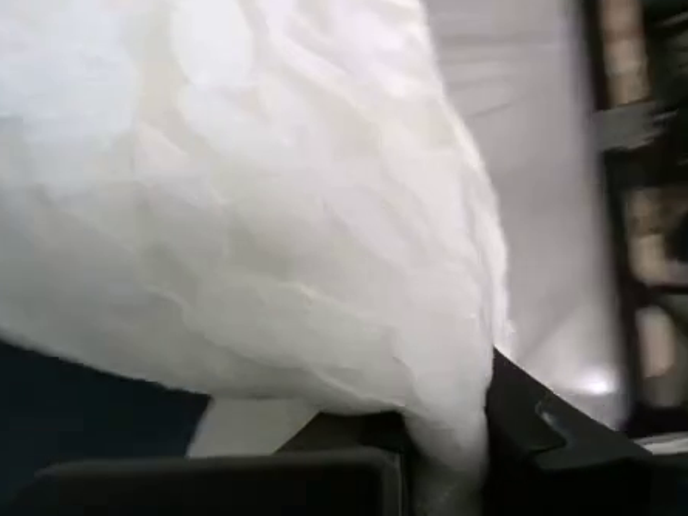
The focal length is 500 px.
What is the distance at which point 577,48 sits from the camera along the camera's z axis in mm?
651

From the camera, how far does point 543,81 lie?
590 mm

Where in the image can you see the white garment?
[446, 436]

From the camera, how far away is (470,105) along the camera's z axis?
0.499 meters

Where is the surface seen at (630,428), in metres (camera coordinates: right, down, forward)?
(0.420, 0.251, 0.695)

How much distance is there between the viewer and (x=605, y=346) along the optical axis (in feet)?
2.306

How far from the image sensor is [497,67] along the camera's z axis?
0.528m

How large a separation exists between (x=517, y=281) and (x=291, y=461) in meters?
0.552

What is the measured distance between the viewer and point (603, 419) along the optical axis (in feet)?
2.274

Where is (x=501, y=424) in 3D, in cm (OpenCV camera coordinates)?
(2.1, 2.2, 6.4)

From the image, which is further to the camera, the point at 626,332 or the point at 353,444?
the point at 626,332

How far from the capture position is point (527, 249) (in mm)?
565

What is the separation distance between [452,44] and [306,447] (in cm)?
49.0

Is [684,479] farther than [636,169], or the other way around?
[636,169]

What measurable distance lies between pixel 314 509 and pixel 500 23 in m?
0.591

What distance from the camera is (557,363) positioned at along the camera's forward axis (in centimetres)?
61.1

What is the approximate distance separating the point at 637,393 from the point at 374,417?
0.798 metres

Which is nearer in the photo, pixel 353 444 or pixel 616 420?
pixel 353 444
